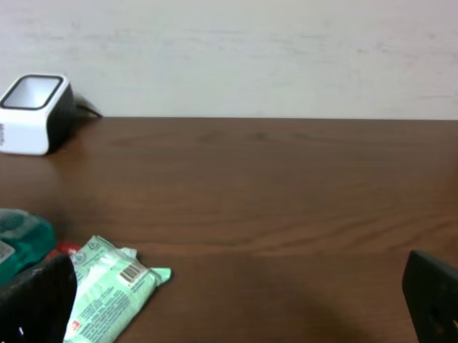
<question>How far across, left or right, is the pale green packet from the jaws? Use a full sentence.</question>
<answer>Compared with the fingertips, the pale green packet sits off to the side by 0.099 m to the left.</answer>
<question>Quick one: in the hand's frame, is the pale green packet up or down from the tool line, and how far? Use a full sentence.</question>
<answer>The TCP, moving up or down in the tool frame to center on the pale green packet, needs to go 0.118 m down.</answer>
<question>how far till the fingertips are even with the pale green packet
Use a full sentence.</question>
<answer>The pale green packet lies ahead of the gripper tips, along the gripper axis, by 0.116 m.</answer>
